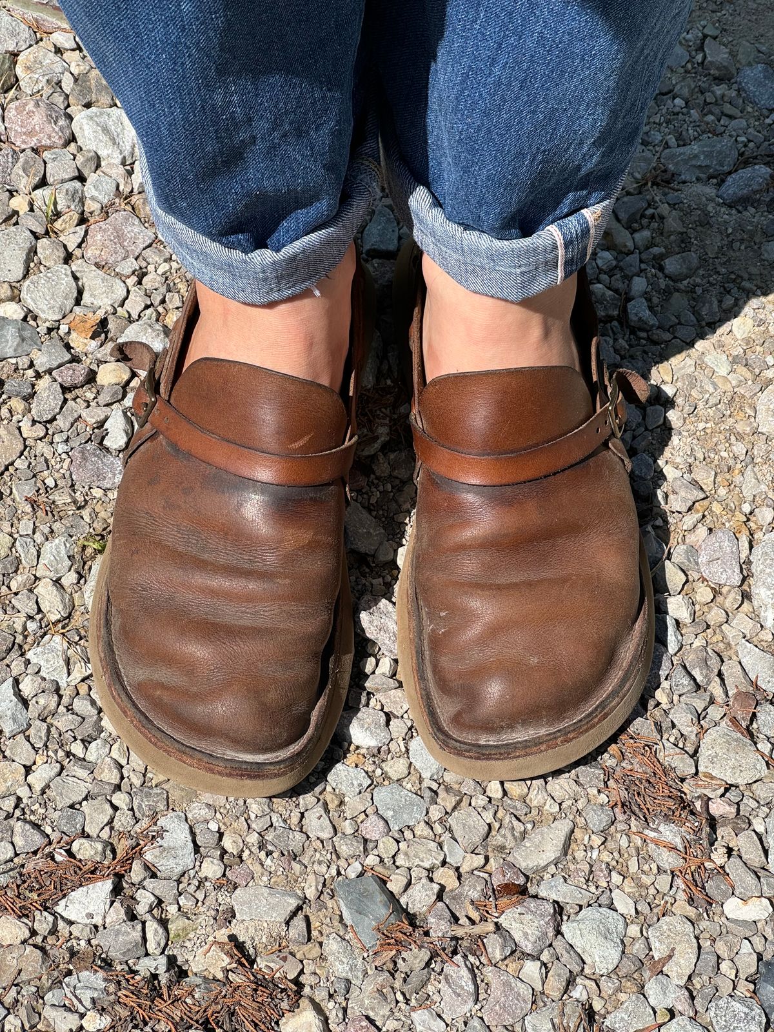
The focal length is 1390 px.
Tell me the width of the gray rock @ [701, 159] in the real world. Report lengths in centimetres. Just about 2.2 cm.
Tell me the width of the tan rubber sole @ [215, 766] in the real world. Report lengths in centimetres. Just about 11.2 cm.
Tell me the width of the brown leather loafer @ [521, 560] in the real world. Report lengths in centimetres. Just about 10.2 cm.
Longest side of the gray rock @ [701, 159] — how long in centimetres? It comes to about 4.2 cm.
